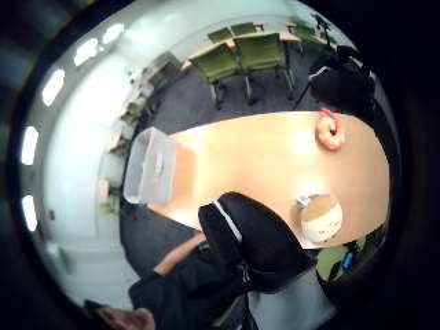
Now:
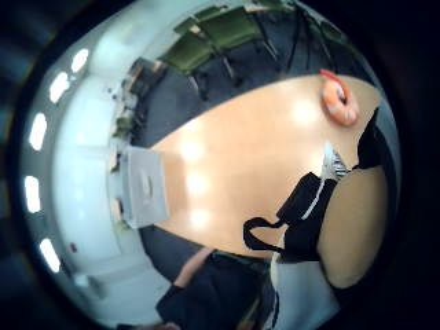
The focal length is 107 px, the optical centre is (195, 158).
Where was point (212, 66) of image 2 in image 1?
[233, 81]
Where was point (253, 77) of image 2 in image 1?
[267, 100]
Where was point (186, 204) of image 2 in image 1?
[188, 191]
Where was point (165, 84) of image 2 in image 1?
[184, 84]
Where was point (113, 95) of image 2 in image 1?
[131, 79]
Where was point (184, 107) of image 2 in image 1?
[197, 111]
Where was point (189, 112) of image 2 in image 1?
[200, 115]
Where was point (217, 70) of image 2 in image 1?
[237, 86]
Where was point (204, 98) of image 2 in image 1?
[218, 107]
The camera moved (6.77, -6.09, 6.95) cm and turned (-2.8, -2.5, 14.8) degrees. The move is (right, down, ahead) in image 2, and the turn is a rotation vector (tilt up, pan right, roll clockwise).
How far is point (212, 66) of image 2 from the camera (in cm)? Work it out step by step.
Match in image 1: (233, 81)
Lens distortion: too large to triangulate
Depth by eye: about 129.3 cm
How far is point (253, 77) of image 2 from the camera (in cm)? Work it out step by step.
Match in image 1: (267, 100)
Lens distortion: too large to triangulate
Depth by eye: about 89.5 cm
